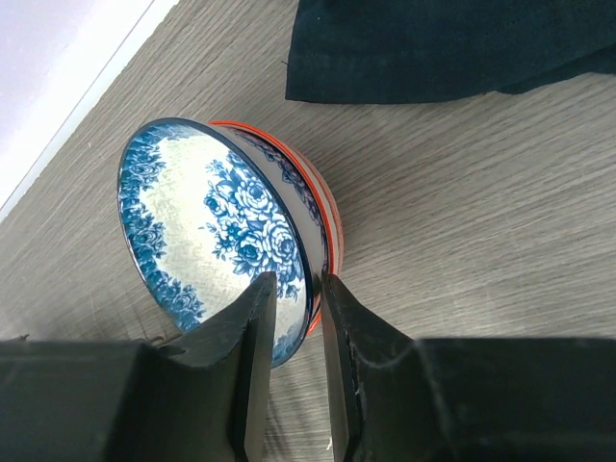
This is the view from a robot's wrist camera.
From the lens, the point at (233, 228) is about 0.195 m away.
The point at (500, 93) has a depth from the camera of 0.160 m.
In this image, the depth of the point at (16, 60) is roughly 0.267 m.
